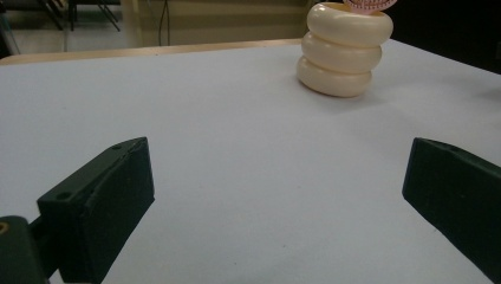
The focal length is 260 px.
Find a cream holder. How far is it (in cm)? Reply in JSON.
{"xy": [346, 34], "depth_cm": 28.9}
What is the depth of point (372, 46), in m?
0.299
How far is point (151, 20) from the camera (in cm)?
140.0
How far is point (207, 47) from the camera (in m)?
0.482
